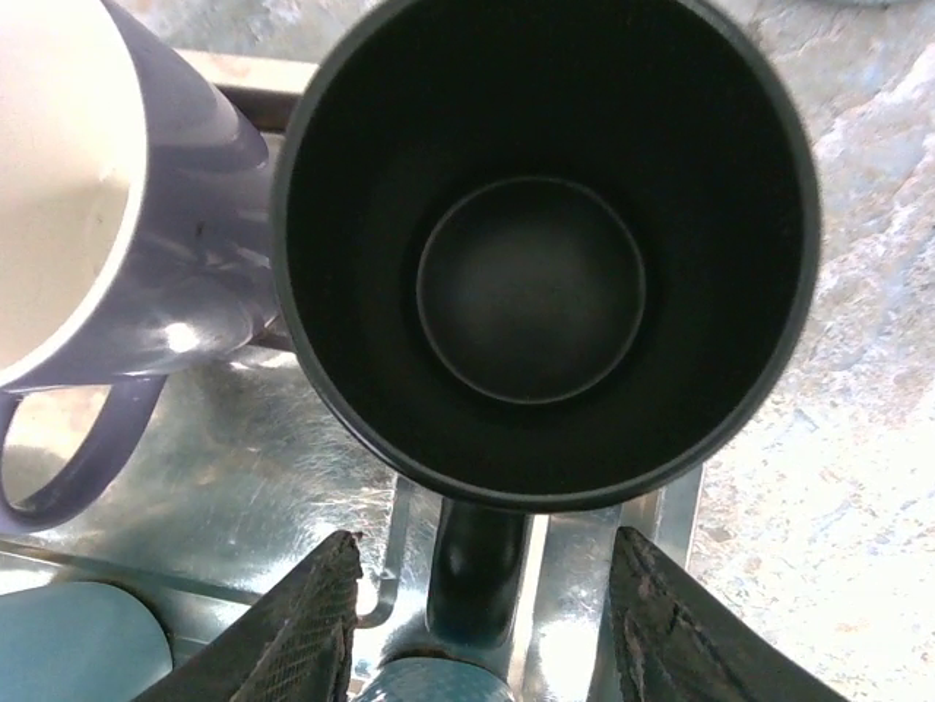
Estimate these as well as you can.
After mirroring the image top-to-bottom, on which side of the gripper, left or right, would the purple mug at (176, 249) sit? Format: JSON
Answer:
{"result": "left"}
In the camera view, which side of the purple mug at (176, 249), right or left, faces toward the gripper? Format: JSON
Answer:
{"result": "right"}
